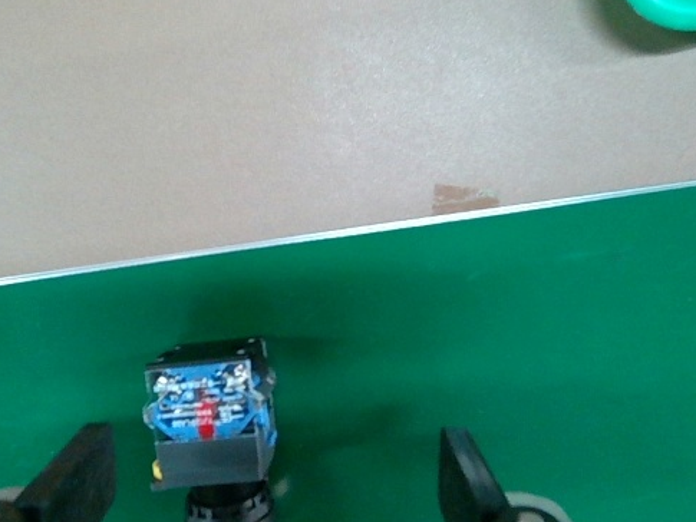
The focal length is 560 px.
Quick check: how far is the surface at column 501, row 241 from the surface at column 125, row 192?
Options: 4.8 cm | 33.0 cm | 9.2 cm | 17.4 cm
Answer: 17.4 cm
Can you tell how far the surface at column 541, row 35 is from the camera?
Options: 44.9 cm | 24.4 cm
Answer: 24.4 cm
Is the surface at column 475, row 45 less than 50 cm away from where the picture was taken?
Options: No | Yes
Answer: Yes
At what distance from the camera does the surface at column 349, row 362 appear?
Options: 19.1 cm | 41.3 cm | 8.8 cm
Answer: 19.1 cm
For this image, determine the depth of the surface at column 125, row 192.
Options: 25.7 cm | 15.6 cm
Answer: 25.7 cm
How big is the depth gap between the surface at column 0, row 81 and the surface at column 501, row 241?
Options: 6.8 cm | 12.5 cm
Answer: 6.8 cm
